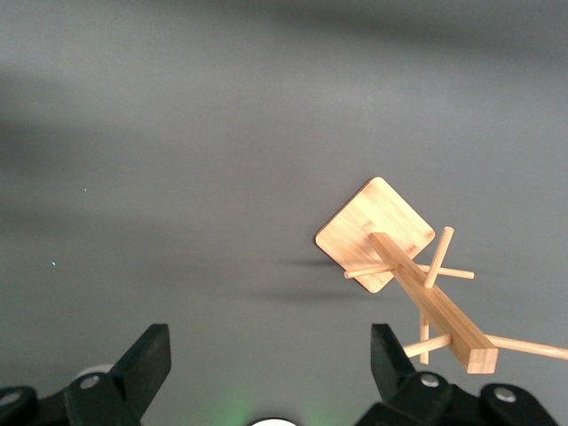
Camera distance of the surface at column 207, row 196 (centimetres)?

Around 59.1 cm.

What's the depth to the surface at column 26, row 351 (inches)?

Depth: 25.5 in.

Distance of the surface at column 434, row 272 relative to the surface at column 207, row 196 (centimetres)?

The distance is about 37.8 cm.

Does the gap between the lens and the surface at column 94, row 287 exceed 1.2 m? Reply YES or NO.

NO.

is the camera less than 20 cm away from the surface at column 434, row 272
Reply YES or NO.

NO.

